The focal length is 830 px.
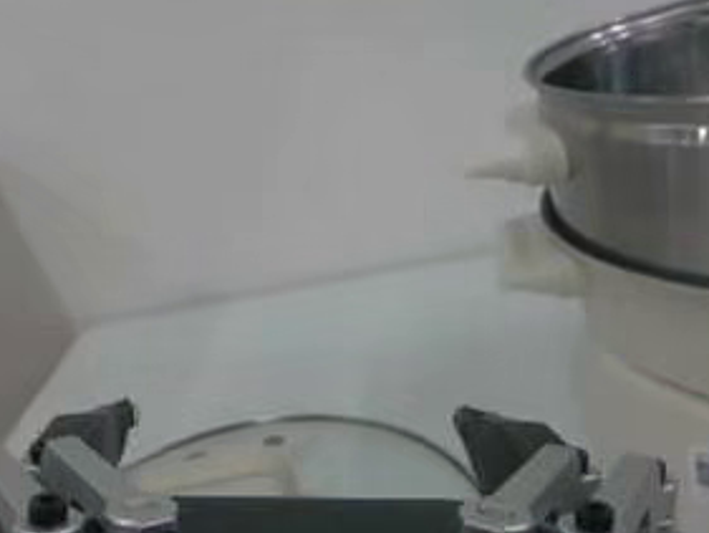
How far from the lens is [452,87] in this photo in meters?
0.74

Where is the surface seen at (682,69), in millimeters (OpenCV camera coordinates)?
(190, -116, 500)

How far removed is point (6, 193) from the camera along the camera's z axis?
793mm

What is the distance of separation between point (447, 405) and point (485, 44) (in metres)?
0.33

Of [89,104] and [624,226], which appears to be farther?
[89,104]

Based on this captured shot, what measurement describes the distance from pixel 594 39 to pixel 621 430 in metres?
0.22

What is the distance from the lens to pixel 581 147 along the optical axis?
36.6 centimetres

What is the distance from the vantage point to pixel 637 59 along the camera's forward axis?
0.50 m

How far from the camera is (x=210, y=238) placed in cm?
80.1

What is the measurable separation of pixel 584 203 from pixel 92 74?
527 millimetres

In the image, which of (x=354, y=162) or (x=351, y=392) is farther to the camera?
(x=354, y=162)

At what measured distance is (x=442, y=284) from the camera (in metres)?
0.74

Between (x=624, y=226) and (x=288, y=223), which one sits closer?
(x=624, y=226)

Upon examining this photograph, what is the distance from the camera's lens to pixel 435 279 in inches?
29.67

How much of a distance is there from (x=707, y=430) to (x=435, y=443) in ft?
0.66

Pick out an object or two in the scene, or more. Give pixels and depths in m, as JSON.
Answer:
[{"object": "cover", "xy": [263, 463], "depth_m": 0.552}]

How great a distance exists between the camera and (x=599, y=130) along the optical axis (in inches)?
13.76

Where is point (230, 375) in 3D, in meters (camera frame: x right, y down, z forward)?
(-0.102, 0.087, 0.673)
